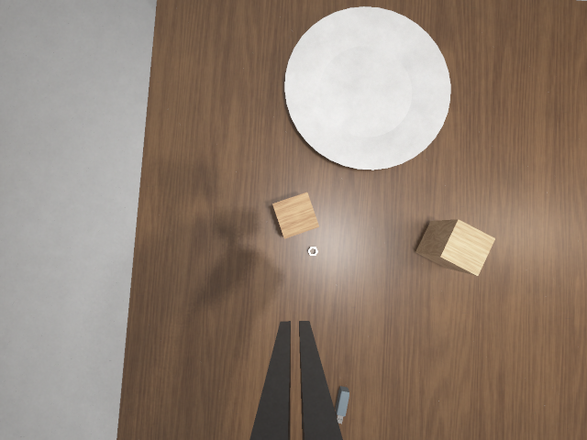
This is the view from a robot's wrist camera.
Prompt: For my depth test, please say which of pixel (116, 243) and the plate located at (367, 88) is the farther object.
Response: pixel (116, 243)

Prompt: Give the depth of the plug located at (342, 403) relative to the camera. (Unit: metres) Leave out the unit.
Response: 0.305

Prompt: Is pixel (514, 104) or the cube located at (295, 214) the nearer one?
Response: cube located at (295, 214)

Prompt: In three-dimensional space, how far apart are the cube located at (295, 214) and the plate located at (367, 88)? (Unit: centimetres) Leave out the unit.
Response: 23.1

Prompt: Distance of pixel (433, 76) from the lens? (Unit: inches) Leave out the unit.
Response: 12.9

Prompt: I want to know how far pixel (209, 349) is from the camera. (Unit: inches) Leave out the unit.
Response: 12.4

